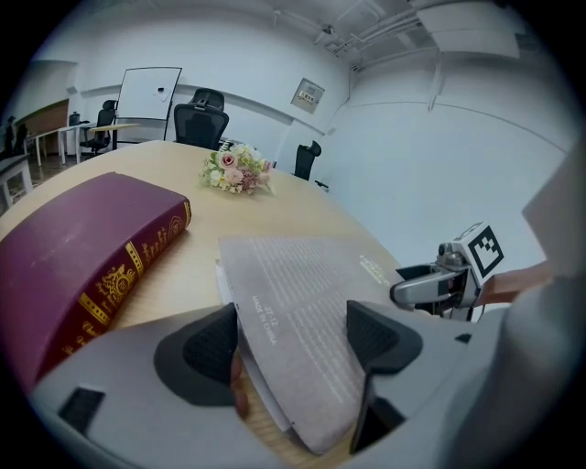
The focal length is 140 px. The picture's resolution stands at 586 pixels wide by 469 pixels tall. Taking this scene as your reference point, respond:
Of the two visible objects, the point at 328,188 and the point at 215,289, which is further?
the point at 328,188

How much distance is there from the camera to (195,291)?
0.102m

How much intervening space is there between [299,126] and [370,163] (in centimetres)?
155.2

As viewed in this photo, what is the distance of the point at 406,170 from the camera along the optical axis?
105.6cm

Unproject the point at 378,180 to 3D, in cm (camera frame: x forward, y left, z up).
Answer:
(134.1, -94.9, 61.5)

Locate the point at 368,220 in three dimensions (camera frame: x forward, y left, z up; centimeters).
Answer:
(142.4, -83.5, 17.3)

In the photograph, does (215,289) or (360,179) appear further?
(360,179)

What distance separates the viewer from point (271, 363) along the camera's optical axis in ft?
0.207

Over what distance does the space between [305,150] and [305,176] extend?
1.260 feet

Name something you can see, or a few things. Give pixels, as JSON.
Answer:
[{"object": "maroon book", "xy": [83, 256]}]

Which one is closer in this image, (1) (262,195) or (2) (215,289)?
(2) (215,289)

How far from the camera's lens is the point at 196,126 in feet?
2.820

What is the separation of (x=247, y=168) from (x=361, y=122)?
2.297m

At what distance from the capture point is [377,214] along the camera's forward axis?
4.344ft

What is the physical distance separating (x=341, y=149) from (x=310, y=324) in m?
2.480

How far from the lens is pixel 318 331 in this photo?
0.091m

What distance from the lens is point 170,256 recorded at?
114mm

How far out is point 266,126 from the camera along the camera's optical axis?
6.784 ft
